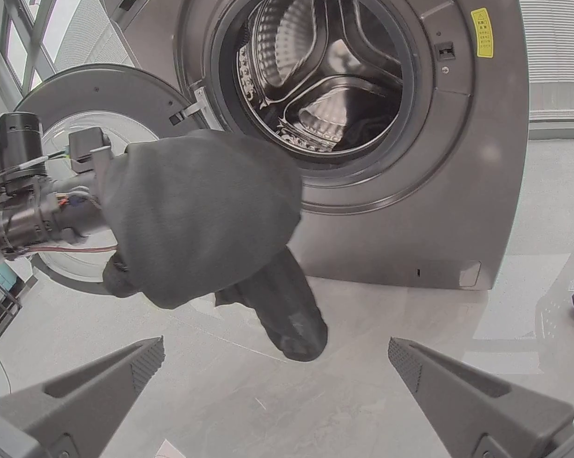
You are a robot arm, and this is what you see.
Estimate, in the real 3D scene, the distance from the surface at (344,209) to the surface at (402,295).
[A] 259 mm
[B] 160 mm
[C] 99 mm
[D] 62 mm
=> A
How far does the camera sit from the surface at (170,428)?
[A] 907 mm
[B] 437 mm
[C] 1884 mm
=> B
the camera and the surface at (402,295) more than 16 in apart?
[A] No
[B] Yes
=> B
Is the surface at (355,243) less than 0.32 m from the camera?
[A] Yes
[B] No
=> B
